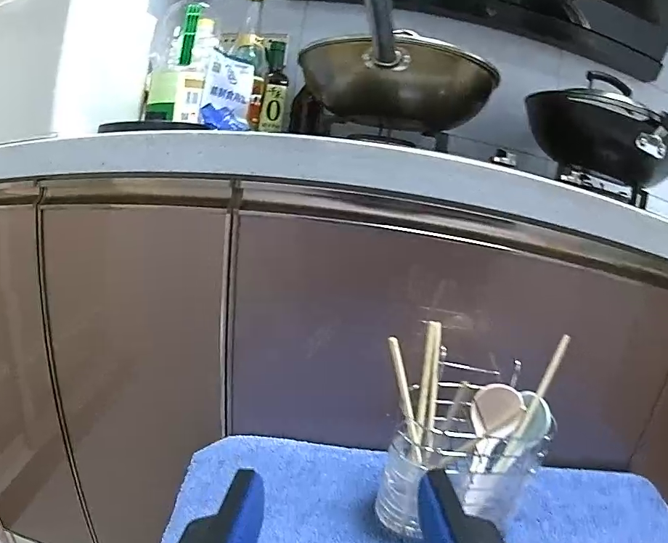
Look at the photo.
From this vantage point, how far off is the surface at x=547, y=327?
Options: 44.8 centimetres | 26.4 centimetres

44.8 centimetres

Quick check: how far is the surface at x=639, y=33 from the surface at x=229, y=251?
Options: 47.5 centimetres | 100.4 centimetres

100.4 centimetres

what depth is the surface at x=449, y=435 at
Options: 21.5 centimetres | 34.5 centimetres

34.5 centimetres

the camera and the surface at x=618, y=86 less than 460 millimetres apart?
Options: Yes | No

No

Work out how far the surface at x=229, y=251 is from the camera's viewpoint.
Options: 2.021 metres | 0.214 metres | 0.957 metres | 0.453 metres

0.453 metres

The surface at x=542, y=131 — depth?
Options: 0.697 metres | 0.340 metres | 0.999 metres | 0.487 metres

0.697 metres

